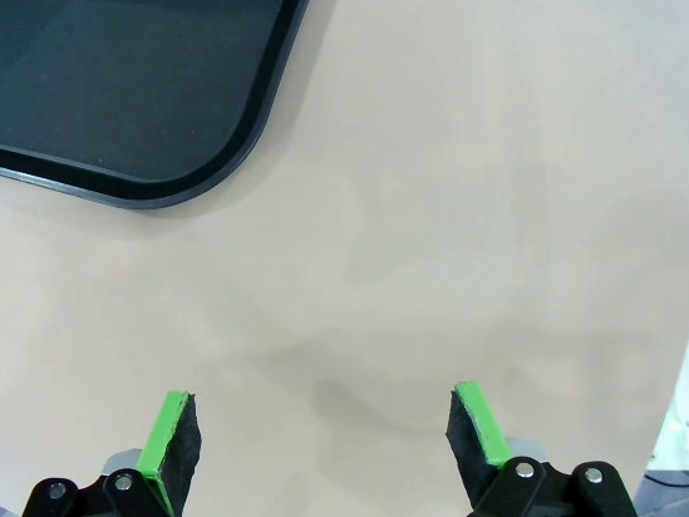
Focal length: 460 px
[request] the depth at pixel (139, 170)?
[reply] roughly 0.201 meters
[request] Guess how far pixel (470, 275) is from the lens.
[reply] roughly 0.223 meters
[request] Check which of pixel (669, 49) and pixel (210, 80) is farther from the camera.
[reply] pixel (669, 49)
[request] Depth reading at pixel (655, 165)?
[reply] roughly 0.241 meters
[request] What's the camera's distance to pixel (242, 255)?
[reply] roughly 0.210 meters
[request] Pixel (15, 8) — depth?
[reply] roughly 0.192 meters
